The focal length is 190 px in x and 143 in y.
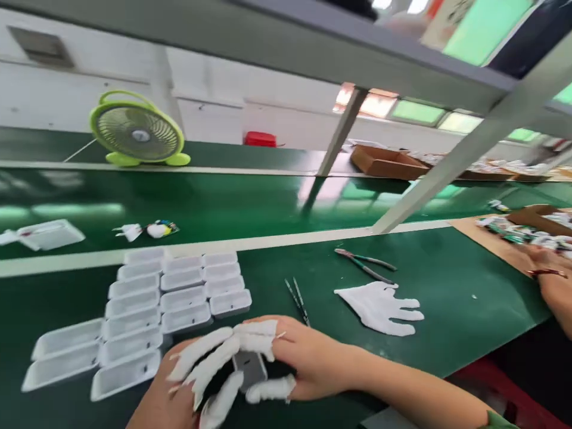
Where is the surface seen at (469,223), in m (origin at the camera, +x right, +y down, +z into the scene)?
(0.717, 0.046, 0.696)

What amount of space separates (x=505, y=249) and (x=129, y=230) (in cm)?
110.5

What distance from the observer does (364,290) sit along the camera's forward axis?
1.234 ft

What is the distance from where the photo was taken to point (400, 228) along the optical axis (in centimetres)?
58.9

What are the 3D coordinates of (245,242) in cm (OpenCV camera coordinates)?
(-8.7, 8.0, 40.2)

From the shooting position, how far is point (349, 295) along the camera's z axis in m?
0.362

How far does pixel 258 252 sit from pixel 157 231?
230mm

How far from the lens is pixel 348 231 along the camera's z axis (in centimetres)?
55.9

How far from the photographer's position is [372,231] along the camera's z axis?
560 mm

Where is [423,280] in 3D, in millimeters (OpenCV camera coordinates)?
(331, 211, 430)

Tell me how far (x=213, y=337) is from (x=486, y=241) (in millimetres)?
890

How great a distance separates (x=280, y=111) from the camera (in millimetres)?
1684

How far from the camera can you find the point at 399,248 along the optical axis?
0.516m

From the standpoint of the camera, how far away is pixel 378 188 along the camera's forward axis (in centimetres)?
104.1

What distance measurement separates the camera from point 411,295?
0.382m
